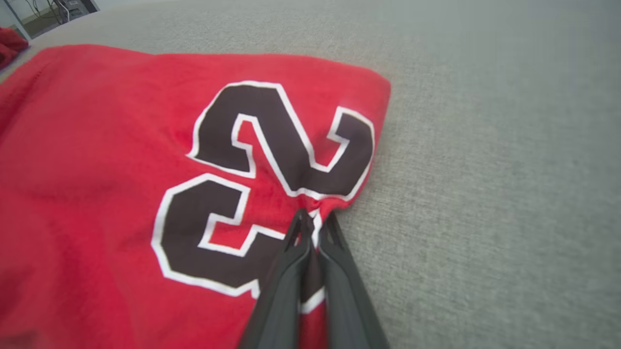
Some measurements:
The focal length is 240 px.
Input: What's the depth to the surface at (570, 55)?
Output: 0.157 meters
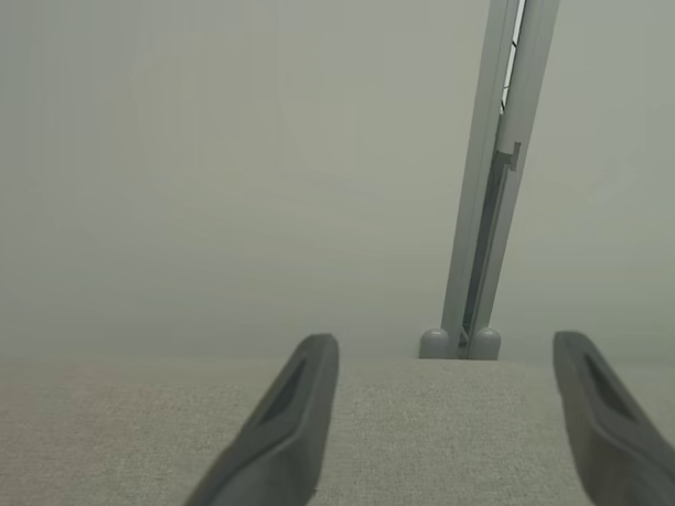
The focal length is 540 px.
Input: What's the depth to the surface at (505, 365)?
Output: 0.449 meters
